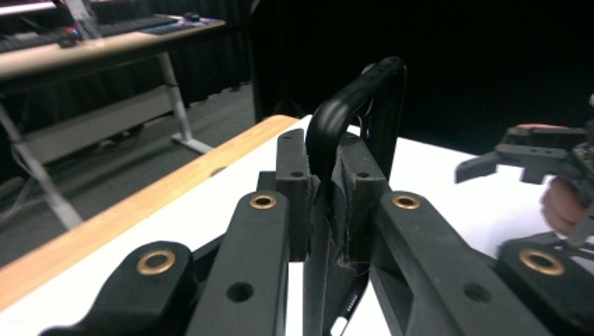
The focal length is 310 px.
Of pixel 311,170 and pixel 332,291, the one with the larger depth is pixel 332,291.
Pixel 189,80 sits 2294 millimetres from the camera.
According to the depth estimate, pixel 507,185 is 450 millimetres from the camera.
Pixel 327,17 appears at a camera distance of 1254 millimetres.
